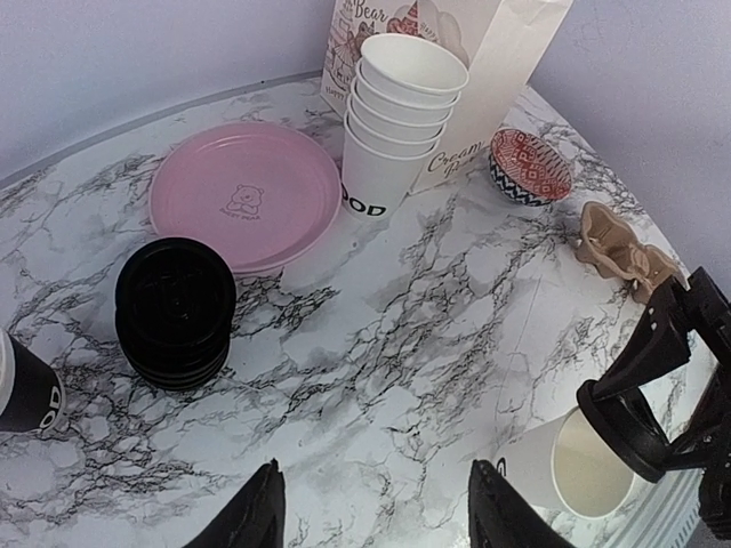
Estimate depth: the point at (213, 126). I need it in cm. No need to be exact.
43 centimeters
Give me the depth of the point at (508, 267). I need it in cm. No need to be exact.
42 centimeters
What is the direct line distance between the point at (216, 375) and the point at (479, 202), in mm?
354 millimeters
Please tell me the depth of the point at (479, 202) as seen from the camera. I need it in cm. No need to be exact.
46 centimeters
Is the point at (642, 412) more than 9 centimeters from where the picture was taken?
yes
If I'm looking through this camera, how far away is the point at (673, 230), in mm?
579 millimeters
